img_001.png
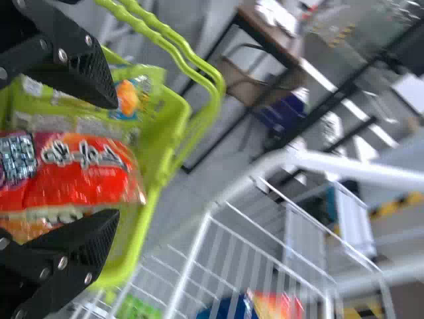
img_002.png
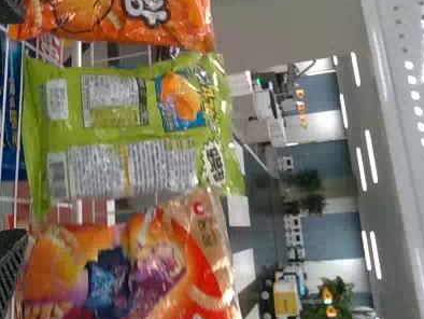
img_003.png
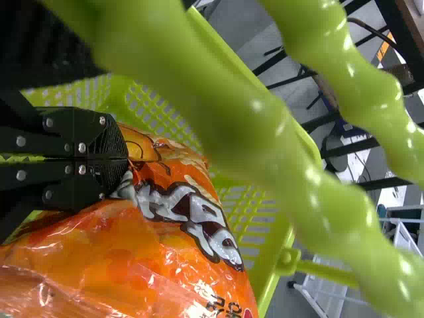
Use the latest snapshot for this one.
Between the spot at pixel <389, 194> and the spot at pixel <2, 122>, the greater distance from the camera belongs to the spot at pixel <389, 194>.
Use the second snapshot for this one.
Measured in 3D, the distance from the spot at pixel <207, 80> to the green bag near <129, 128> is 0.108 m.
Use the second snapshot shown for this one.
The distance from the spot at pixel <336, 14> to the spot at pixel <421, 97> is 1.491 m.
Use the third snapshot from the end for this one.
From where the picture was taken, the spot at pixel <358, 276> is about 0.403 m away.
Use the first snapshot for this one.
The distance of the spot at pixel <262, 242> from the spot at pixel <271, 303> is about 1.489 m.
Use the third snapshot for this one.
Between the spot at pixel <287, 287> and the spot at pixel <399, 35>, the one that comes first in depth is the spot at pixel <399, 35>.
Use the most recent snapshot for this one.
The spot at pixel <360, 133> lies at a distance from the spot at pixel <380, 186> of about 0.710 m.
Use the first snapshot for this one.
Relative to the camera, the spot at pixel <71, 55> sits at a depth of 0.111 m.
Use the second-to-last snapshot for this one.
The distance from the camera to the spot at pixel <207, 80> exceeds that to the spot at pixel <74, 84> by 0.064 m.
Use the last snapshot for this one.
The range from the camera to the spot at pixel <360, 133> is 2.193 m.
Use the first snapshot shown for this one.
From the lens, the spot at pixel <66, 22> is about 0.111 m away.
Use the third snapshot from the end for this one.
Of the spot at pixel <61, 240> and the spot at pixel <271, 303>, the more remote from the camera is the spot at pixel <271, 303>.
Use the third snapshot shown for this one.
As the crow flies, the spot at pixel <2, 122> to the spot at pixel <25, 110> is 0.013 m.
